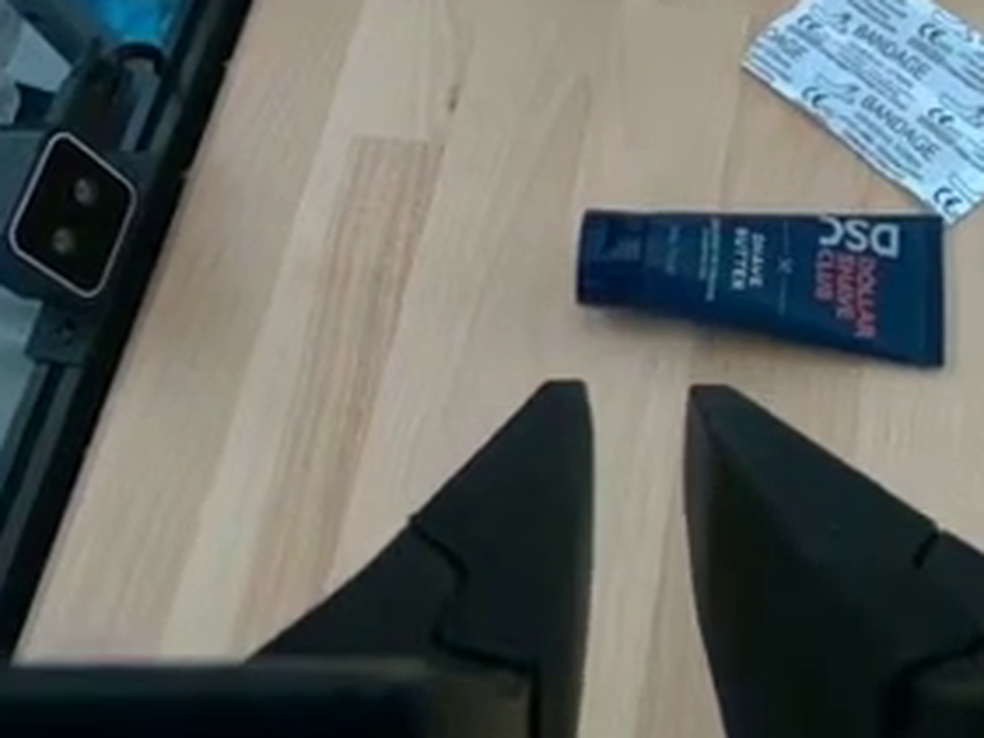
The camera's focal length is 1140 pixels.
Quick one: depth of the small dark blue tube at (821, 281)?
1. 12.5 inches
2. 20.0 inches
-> 1
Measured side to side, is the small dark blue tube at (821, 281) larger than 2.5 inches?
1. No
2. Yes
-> 1
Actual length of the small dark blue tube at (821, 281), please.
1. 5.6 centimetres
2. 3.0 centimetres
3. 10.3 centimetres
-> 3
